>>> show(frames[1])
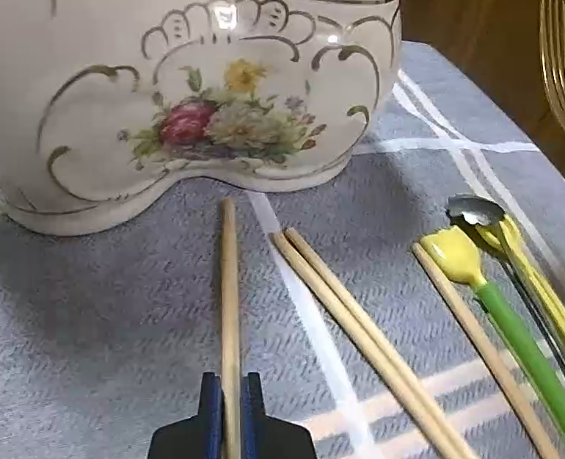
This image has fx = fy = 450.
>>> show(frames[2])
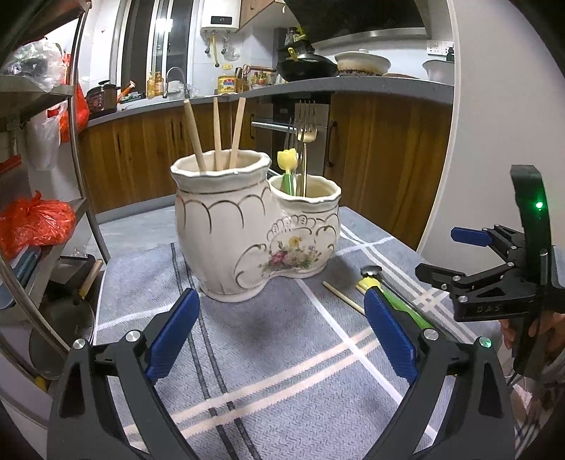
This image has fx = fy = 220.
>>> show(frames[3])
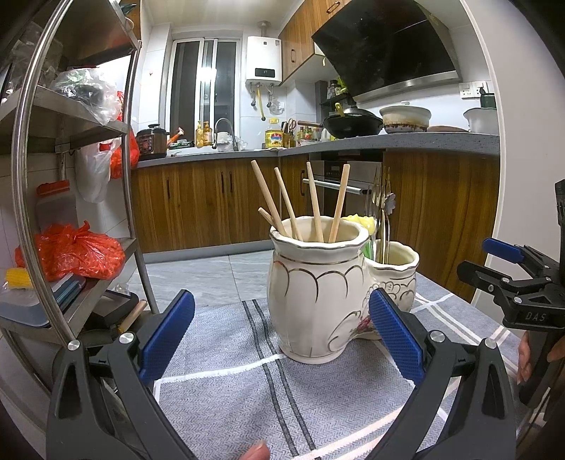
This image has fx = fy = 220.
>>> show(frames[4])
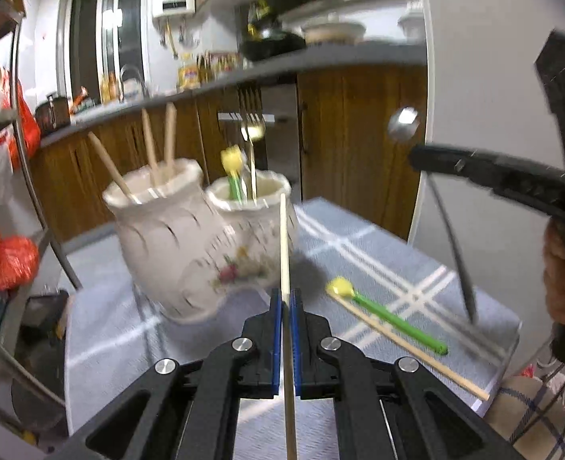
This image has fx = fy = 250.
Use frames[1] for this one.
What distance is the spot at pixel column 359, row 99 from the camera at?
around 148 millimetres
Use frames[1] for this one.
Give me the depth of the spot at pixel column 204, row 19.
around 118 millimetres
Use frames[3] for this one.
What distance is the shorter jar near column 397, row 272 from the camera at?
around 184 millimetres
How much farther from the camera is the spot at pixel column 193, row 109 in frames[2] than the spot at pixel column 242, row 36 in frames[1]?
1135 millimetres
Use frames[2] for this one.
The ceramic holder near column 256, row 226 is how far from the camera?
around 169 millimetres
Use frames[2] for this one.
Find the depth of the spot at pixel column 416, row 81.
around 300 millimetres
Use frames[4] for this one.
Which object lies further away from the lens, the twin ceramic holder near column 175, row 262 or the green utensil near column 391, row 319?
the green utensil
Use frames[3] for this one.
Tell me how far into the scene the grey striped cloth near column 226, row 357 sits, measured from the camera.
around 196 millimetres
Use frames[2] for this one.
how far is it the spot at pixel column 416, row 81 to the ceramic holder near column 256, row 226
around 448 millimetres
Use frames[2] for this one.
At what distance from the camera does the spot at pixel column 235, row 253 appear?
around 167 millimetres
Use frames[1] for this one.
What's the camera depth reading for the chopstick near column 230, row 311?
around 145 millimetres
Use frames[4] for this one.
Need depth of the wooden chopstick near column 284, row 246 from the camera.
around 152 millimetres
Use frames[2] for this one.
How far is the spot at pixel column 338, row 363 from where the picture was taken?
around 155 millimetres
